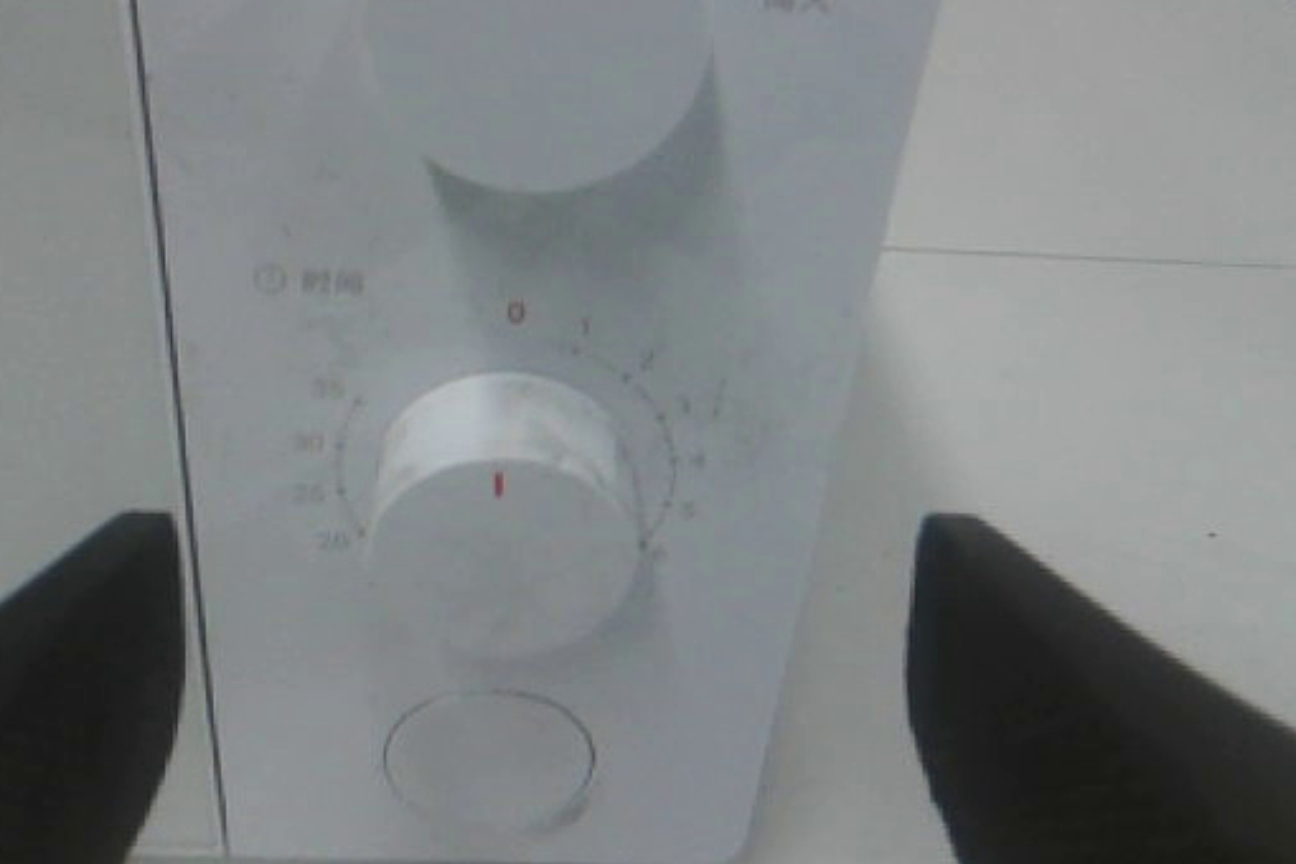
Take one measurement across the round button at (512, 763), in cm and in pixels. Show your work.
Physical size ≈ 3.5 cm
Opposite edges: (384, 763), (593, 763)
Size in the image = 593 - 384 = 209 px
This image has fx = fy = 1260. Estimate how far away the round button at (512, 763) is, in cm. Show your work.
Depth = focal length × physical size / size in the image = 1260 × 3.5 / 209 = 21.1 cm
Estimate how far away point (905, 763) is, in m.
0.28
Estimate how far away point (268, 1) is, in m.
0.15
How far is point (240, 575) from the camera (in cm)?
19.4
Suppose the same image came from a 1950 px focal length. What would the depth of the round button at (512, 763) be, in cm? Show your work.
Depth = focal length × physical size / size in the image = 1950 × 3.5 / 209 = 32.7 cm
